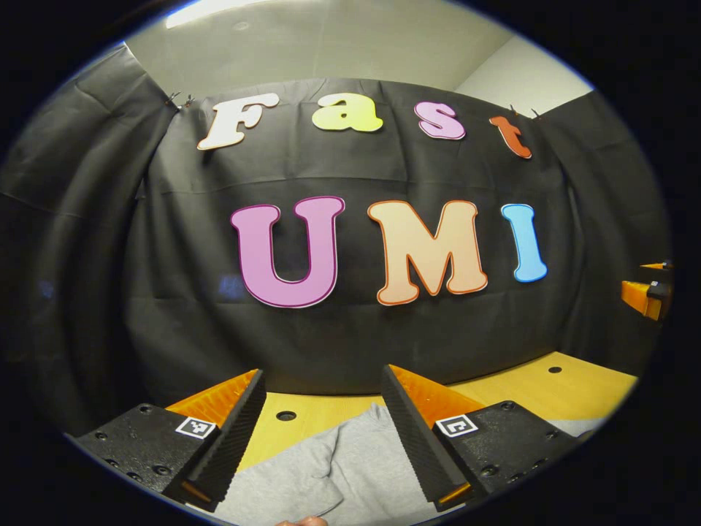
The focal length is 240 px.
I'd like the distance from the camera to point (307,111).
25 inches

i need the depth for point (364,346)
23 inches

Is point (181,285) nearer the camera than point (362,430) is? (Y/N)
N

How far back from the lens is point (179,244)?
22 inches

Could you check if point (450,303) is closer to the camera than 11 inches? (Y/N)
N

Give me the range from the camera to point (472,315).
23 inches

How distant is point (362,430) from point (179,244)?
30 inches

